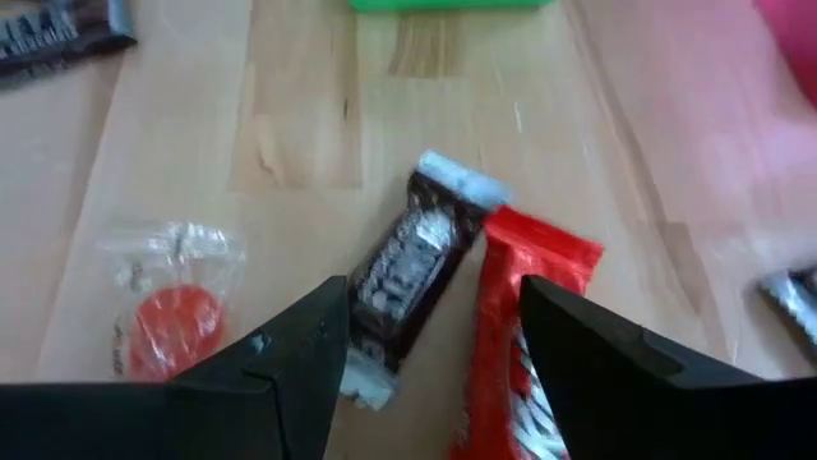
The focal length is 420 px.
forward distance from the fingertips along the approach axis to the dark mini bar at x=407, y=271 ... 0.010 m.
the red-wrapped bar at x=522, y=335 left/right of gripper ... Right.
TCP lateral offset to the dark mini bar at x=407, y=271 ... Left by 0.010 m.
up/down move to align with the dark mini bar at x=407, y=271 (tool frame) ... Up by 0.003 m.
